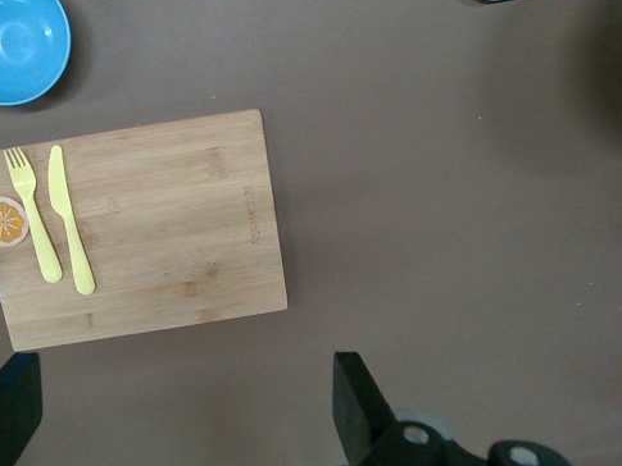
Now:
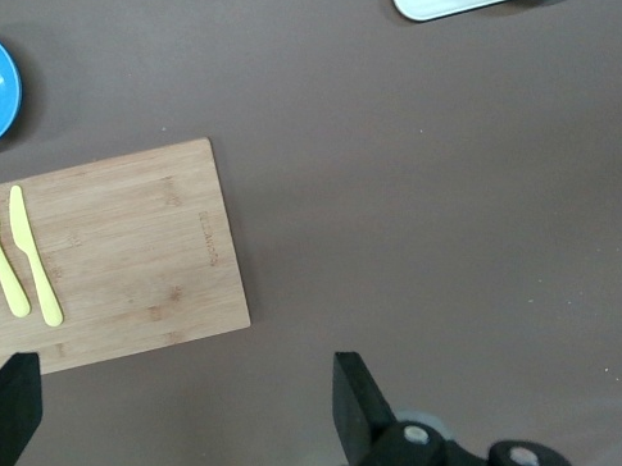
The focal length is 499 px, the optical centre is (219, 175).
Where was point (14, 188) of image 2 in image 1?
[55, 148]
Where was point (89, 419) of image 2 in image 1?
[113, 392]
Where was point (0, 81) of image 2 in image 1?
[49, 35]
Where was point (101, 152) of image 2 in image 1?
[147, 117]
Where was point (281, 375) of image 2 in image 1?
[314, 362]
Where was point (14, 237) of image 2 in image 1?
[51, 199]
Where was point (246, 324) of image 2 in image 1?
[283, 307]
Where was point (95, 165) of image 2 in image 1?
[140, 130]
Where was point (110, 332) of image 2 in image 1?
[143, 304]
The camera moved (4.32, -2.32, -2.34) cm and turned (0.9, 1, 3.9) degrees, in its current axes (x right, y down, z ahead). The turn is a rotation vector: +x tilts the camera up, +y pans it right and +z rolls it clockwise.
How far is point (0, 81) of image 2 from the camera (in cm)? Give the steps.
Match in image 1: (49, 35)
Lens distortion: small
With the camera's turn undone = (49, 35) rotated by (-0.9, -1, -3.9) degrees = (31, 55)
Disparity in x = 31 - 0 = 31 px
Pixels from centre = 31 - 219 = -188 px
Depth = (focal length * move right - pixels from centre * move ahead) / disparity = (499 * 4.32 - (-188) * (-2.34)) / 31 = (2155.68 - 439.92) / 31 = 1715.76 / 31 = 55.3 cm
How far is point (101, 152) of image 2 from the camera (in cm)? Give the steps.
Match in image 1: (147, 117)
Lens distortion: small
With the camera's turn undone = (147, 117) rotated by (-0.9, -1, -3.9) degrees = (135, 130)
Disparity in x = 135 - 101 = 34 px
Pixels from centre = 135 - 219 = -84 px
Depth = (focal length * move right - pixels from centre * move ahead) / disparity = (499 * 4.32 - (-84) * (-2.34)) / 34 = (2155.68 - 196.56) / 34 = 1959.12 / 34 = 57.6 cm
